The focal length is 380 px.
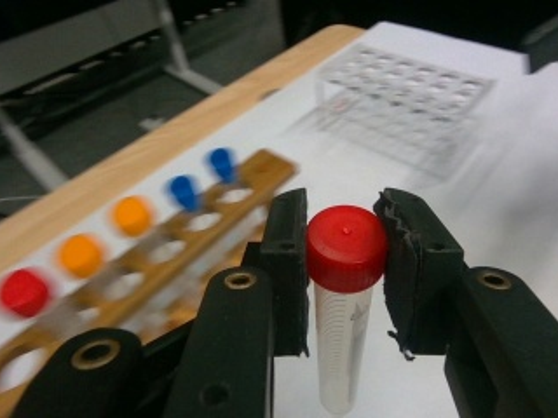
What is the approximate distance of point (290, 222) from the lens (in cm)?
8.7

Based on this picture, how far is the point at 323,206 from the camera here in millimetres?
357

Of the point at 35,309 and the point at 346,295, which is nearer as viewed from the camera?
the point at 346,295

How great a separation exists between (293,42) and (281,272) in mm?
1668

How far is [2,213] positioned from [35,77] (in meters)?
0.537

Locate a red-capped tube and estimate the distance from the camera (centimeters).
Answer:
[344, 296], 9.0 centimeters

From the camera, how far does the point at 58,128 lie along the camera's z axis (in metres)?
1.708

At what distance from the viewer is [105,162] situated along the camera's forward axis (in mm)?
480

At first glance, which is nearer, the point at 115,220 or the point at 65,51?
the point at 115,220

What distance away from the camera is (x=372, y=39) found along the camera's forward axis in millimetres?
585

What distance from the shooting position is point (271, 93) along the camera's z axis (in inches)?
21.40

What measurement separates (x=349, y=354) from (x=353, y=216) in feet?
0.165

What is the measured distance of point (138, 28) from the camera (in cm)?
168.0

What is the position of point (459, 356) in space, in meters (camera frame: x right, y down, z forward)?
(0.034, 0.028, 0.069)

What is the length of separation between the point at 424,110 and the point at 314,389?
0.244 metres

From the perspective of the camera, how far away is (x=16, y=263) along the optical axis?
0.385m

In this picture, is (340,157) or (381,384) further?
(340,157)

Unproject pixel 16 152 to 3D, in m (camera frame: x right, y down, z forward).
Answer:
(-1.058, -0.230, 1.611)
